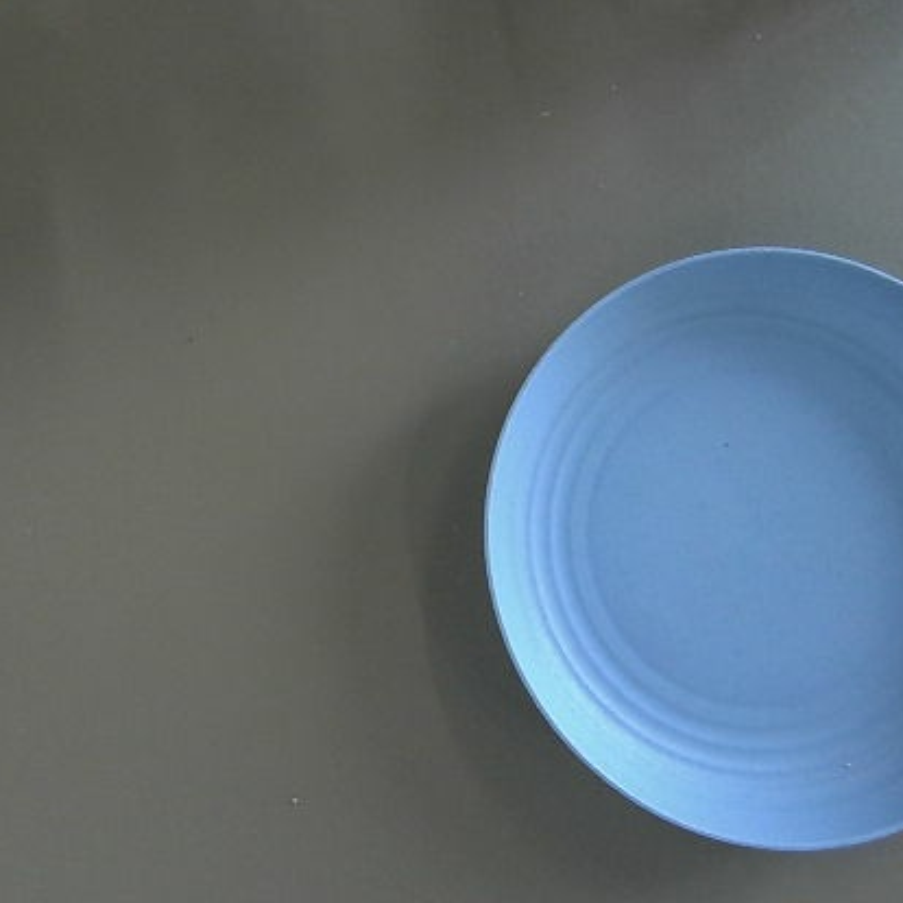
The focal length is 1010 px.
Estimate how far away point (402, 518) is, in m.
0.411
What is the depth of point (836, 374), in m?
0.414
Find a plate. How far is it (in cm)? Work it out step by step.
Position in the image: (779, 544)
Opposite edges: (772, 247), (772, 849)
Size in the image = 849 − 247 = 602 px
True size ≈ 22.7 cm
Distance from the camera = focal length × true size ÷ size in the image = 1010 × 22.7 ÷ 602 = 38.1 cm
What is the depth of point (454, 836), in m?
0.392
